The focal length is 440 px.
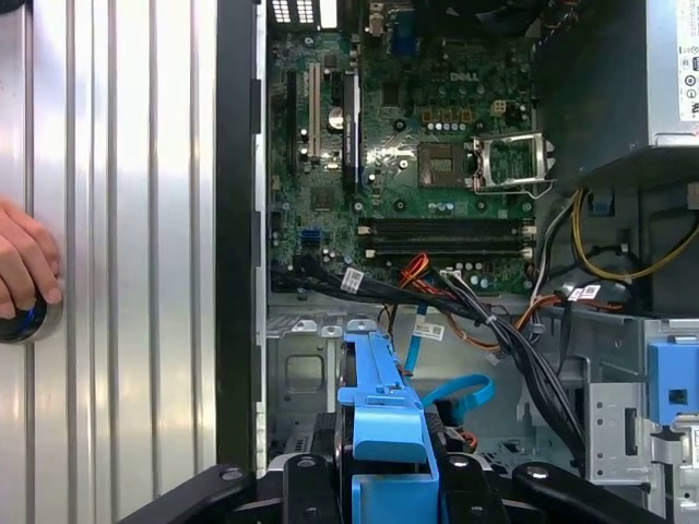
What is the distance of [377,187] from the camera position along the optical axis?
1.309 ft

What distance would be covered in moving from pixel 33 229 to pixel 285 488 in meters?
0.41

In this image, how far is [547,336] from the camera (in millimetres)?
367

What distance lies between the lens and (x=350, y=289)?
1.071 ft

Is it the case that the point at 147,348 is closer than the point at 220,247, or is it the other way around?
the point at 220,247

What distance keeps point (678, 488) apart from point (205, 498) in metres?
0.29

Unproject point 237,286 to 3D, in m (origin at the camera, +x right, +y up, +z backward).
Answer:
(-0.060, -0.011, -0.239)

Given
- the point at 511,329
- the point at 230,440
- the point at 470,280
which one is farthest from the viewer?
the point at 470,280

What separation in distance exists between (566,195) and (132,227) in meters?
0.41

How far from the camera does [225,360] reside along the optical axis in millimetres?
238

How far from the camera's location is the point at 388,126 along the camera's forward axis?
0.40 m

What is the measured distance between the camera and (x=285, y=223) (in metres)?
0.40

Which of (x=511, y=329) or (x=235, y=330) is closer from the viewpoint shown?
(x=235, y=330)

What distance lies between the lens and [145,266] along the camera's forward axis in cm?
41.1

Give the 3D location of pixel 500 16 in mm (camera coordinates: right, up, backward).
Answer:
(120, 195, -334)

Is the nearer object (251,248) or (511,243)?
(251,248)

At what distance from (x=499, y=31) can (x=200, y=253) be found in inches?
12.83

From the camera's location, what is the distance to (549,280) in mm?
404

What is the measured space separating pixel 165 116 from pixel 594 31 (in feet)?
1.22

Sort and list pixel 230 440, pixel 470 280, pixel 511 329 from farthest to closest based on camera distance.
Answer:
pixel 470 280
pixel 511 329
pixel 230 440

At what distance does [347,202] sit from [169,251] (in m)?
0.18

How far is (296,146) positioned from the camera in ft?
1.29

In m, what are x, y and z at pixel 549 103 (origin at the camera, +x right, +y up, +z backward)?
(0.181, 0.146, -0.383)
